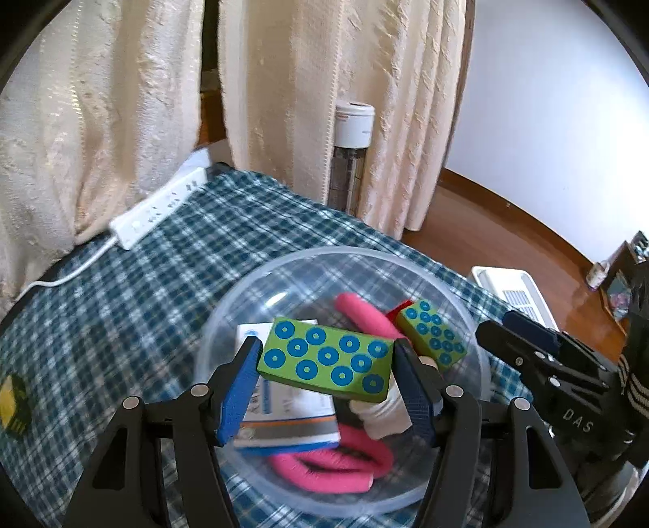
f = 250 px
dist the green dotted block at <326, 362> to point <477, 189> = 2627 mm
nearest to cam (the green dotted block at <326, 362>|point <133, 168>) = the green dotted block at <326, 362>
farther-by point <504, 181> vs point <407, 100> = 1049 mm
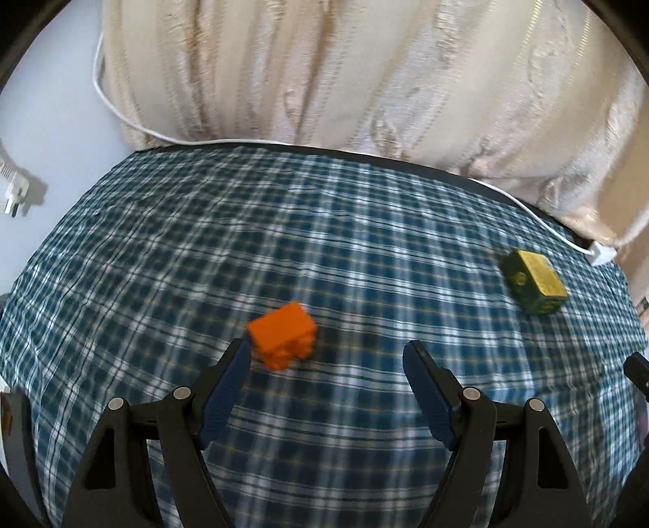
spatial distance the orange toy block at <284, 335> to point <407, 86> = 348 mm
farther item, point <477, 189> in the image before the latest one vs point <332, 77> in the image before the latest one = point <477, 189> in the image before the latest one
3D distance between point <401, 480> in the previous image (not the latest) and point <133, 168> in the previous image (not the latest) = 438 mm
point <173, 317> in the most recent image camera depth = 154 mm
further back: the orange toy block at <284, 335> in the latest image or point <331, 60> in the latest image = point <331, 60> in the latest image
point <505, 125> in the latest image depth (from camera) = 258 mm
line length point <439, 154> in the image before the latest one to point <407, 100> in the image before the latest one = 477 mm
